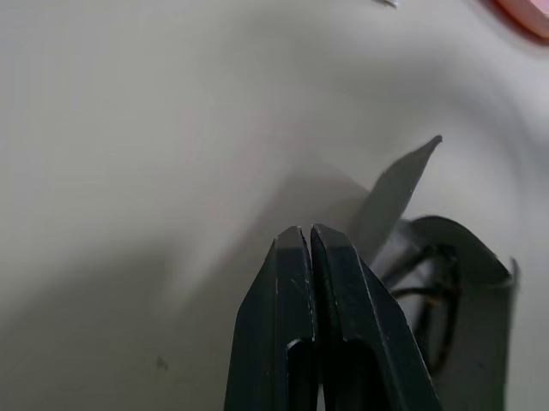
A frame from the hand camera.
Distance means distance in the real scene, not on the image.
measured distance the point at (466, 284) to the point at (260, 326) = 13 cm
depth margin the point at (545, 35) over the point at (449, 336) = 21 cm
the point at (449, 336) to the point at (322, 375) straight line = 11 cm
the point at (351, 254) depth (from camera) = 7 cm
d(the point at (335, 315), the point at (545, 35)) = 45 cm
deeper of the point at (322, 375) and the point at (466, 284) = the point at (466, 284)
